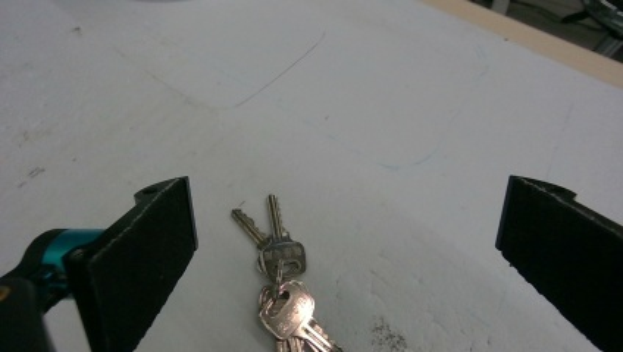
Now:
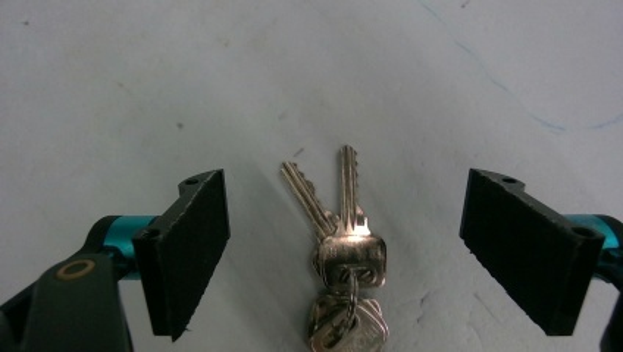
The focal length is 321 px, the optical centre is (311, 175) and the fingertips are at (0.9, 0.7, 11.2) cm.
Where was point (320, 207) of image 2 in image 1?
[258, 231]
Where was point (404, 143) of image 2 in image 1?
[306, 188]
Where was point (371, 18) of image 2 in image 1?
[276, 130]
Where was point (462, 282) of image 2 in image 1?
[360, 264]
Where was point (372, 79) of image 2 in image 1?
[281, 159]
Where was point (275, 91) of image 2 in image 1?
[224, 173]
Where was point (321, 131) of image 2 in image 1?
[254, 190]
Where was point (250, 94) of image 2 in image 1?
[209, 176]
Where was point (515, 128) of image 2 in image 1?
[370, 171]
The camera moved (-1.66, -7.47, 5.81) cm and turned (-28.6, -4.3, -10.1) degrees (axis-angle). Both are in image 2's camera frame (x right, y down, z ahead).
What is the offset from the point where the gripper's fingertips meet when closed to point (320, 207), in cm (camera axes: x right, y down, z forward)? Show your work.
In image 1: (258, 231)
Lens distortion: small
Corrected for the turn = (258, 231) rotated by (28.6, 4.3, 10.1) degrees = (286, 59)
Shift in y = 59 - 207 = -148 px
Pixels from centre = 59 - 175 = -116 px
Depth = (focal length · move down - pixels from centre · move ahead) / shift = (321 · (-7.47) - (-116) · 5.81) / (-148) = (-2397.87 - (-673.96)) / (-148) = -1723.91 / (-148) = 11.6 cm
Right of the camera = (x - centre x) · depth / focal length = (320 - 311) · 11.6 / 321 = 0.3 cm
Down from the camera = (y - centre y) · depth / focal length = (207 - 175) · 11.6 / 321 = 1.2 cm
Offset = (right, down, depth) - fingertips = (0.3, 1.2, 11.6) - (0.9, 0.7, 11.2) = (-0.6, 0.5, 0.4) cm
Is that point where the fingertips would close? yes
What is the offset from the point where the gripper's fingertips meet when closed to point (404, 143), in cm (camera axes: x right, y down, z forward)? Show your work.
In image 1: (306, 188)
Lens distortion: small
Corrected for the turn = (306, 188) rotated by (28.6, 4.3, 10.1) degrees = (344, 18)
Shift in y = 18 - 143 = -125 px
Pixels from centre = 18 - 175 = -157 px
Depth = (focal length · move down - pixels from centre · move ahead) / shift = (321 · (-7.47) - (-157) · 5.81) / (-125) = (-2397.87 - (-912.17)) / (-125) = -1485.7 / (-125) = 11.9 cm
Right of the camera = (x - centre x) · depth / focal length = (404 - 311) · 11.9 / 321 = 3.4 cm
Down from the camera = (y - centre y) · depth / focal length = (143 - 175) · 11.9 / 321 = -1.2 cm
Offset = (right, down, depth) - fingertips = (3.4, -1.2, 11.9) - (0.9, 0.7, 11.2) = (2.5, -1.9, 0.7) cm
Is that point where the fingertips would close? maybe
